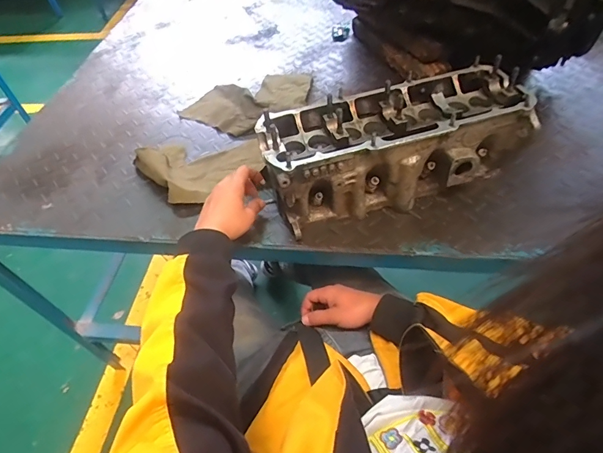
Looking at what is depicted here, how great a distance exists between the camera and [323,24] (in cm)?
109.3

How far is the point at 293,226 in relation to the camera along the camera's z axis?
1.924 feet

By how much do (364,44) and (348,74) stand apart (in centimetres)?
16.5

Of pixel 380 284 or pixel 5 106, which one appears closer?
pixel 380 284

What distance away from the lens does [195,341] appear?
1.255ft

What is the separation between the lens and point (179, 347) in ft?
1.224

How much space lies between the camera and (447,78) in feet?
2.159

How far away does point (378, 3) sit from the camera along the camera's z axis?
0.841 meters

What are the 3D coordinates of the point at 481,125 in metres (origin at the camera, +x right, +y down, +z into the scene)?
(0.270, -0.151, 0.582)

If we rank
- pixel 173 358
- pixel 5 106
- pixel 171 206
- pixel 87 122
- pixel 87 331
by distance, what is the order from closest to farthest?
pixel 173 358, pixel 171 206, pixel 87 122, pixel 87 331, pixel 5 106

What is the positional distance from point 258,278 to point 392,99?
88.7 cm

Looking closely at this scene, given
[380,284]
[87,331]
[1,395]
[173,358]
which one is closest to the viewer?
[173,358]

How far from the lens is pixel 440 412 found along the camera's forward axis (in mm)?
400

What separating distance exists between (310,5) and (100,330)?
1103mm

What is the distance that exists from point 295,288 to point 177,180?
77.7cm

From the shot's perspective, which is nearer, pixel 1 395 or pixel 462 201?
pixel 462 201

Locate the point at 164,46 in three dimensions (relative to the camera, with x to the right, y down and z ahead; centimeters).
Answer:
(-37.7, -49.5, 107.1)

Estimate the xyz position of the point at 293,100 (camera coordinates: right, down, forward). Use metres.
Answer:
(-0.017, -0.274, 0.840)

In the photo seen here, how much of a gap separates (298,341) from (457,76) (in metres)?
0.501

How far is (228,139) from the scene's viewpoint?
77.4cm

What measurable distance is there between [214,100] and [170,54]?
0.308m

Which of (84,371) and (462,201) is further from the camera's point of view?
(84,371)

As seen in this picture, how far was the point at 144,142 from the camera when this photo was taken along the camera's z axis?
78.4 cm
